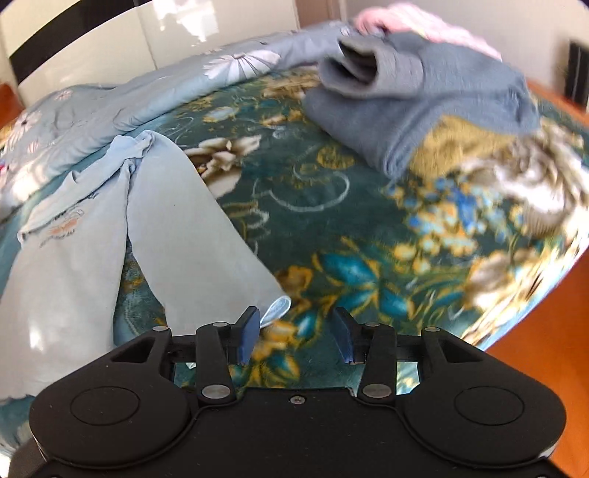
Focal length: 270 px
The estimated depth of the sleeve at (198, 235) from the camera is 0.228 m.
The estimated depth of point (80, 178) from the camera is 0.442 m.
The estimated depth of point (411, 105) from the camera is 0.184 m.
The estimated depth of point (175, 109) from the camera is 0.558 m.
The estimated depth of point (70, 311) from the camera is 0.200 m.
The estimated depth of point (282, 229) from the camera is 0.222 m.
